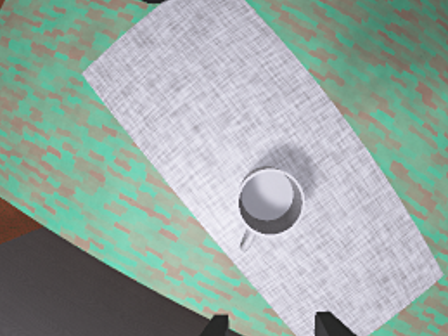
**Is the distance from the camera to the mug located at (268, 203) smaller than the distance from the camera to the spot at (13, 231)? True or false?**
true

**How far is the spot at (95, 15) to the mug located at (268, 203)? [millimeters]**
I get 411 millimetres.

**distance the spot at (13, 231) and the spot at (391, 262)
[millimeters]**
About 1599 millimetres.

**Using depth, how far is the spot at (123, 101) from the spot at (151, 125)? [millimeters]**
I'd say 59 millimetres.

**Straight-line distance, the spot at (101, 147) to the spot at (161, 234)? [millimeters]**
Around 164 millimetres.

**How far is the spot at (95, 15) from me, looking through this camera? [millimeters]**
Roughly 499 millimetres.

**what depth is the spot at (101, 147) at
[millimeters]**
That's 505 millimetres.

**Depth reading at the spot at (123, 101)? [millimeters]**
Depth: 497 millimetres.

